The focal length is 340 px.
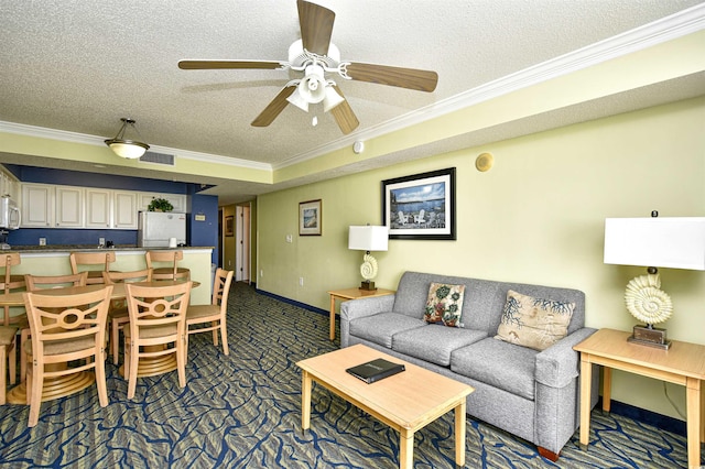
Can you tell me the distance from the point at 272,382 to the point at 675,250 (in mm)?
2918

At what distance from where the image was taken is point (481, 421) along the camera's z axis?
92.2 inches

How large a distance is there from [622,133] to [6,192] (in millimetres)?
6913

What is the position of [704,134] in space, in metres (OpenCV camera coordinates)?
(2.20, -0.62, 2.10)

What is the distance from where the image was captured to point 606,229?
2.06 metres

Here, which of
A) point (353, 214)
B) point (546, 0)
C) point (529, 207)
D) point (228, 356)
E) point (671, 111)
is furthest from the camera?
point (353, 214)

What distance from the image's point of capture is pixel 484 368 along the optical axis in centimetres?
223

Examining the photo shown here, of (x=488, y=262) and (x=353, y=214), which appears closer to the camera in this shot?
(x=488, y=262)

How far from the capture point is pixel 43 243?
5.66m

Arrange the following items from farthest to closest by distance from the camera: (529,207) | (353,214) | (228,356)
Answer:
(353,214), (228,356), (529,207)

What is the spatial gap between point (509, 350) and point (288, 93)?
2.33 metres

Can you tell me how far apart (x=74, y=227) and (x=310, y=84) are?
243 inches

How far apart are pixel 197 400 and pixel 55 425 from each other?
33.4 inches

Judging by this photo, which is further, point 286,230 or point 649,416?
point 286,230

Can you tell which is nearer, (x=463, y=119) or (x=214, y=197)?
(x=463, y=119)

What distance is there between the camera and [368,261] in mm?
4117

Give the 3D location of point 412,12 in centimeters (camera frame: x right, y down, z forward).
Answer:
(32, -119, 181)

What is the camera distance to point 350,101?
297 centimetres

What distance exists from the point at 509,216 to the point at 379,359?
177 centimetres

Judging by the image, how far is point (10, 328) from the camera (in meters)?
2.62

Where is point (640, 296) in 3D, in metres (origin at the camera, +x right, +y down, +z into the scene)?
(1.79, 0.39, 2.09)

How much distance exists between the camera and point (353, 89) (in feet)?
8.96

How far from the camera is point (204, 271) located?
493cm
